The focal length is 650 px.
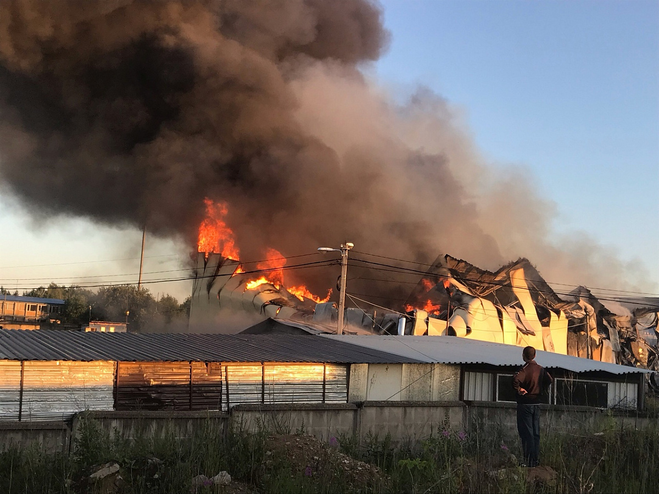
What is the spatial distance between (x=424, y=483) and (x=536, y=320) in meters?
33.4

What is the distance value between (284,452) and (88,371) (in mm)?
8796

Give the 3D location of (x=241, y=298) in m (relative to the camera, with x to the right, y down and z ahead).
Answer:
(-4.87, 2.87, 35.75)

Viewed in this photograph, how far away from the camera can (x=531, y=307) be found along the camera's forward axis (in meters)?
38.2

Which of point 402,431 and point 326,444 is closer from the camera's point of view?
point 326,444

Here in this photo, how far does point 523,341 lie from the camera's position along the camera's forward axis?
36625mm

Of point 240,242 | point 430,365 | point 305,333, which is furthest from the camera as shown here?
point 240,242

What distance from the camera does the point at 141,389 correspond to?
15.2 metres

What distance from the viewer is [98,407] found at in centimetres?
1473

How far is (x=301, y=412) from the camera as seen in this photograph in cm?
1101

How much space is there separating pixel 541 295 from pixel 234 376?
27436 mm

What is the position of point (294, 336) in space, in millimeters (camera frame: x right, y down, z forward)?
(-1178, 2985, 21516)

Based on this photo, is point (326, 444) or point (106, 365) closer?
point (326, 444)

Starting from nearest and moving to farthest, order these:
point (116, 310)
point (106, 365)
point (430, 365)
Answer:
point (106, 365)
point (430, 365)
point (116, 310)

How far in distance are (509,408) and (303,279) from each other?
29941 mm

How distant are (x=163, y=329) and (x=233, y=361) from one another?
99.2 ft

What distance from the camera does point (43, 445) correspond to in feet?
29.9

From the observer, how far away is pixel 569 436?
8906 millimetres

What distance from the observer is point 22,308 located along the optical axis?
203 ft

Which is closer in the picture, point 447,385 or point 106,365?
point 106,365

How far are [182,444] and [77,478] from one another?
1337mm

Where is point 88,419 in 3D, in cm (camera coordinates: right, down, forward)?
(-305, 218, 819)

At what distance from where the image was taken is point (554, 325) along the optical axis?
38.9 m
